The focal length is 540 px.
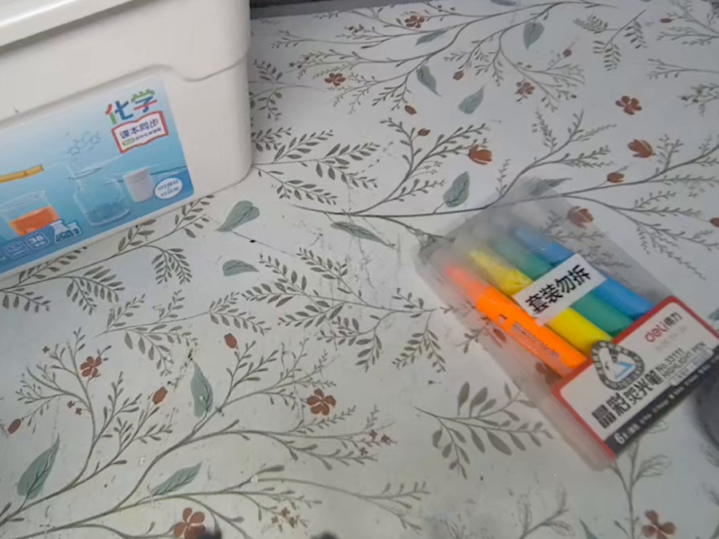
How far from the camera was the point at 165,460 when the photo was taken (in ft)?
0.91

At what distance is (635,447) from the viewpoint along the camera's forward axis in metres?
0.30

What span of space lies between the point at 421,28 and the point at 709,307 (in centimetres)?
28.2

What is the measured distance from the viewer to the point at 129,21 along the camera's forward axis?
0.23m

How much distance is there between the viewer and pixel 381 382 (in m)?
0.31

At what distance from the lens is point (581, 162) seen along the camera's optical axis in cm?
39.6

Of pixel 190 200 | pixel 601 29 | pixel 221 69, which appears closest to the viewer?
pixel 221 69

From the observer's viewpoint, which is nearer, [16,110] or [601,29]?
[16,110]

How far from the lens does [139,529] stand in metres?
0.26

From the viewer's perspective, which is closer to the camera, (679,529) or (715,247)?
(679,529)

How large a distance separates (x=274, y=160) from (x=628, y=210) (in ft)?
0.77

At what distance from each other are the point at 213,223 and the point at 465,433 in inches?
7.79

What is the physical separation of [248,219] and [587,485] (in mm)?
239

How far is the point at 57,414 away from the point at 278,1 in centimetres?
39.8

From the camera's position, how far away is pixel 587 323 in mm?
318

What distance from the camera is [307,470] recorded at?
282 millimetres

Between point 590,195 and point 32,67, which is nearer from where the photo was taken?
point 32,67

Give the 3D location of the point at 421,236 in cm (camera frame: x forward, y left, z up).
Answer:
(36.0, -3.6, 2.0)

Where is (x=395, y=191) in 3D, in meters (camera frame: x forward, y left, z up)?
(0.378, -0.020, 0.051)

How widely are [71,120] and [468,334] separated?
24.4 centimetres

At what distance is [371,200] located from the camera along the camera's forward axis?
0.37 metres

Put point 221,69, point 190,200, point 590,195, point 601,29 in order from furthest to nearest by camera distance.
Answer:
point 601,29 → point 590,195 → point 190,200 → point 221,69

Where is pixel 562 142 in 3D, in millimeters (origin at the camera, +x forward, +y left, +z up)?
(406, -136, 84)
